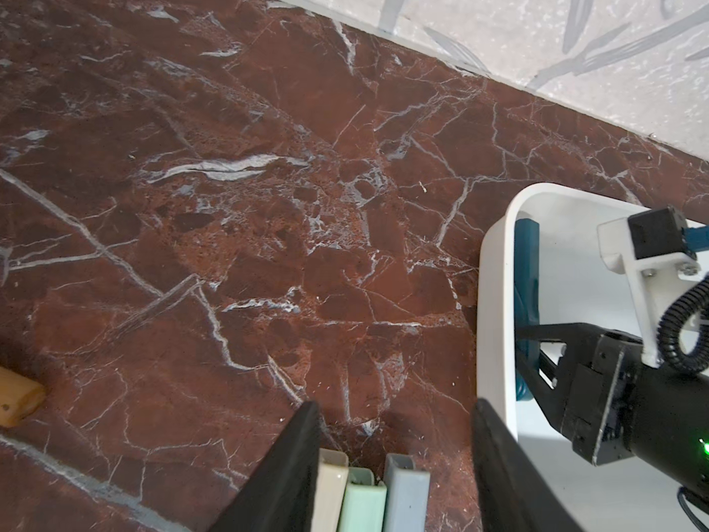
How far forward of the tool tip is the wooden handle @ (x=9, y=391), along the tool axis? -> 69 mm.
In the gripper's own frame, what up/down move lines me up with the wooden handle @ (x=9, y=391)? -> Down 76 mm.
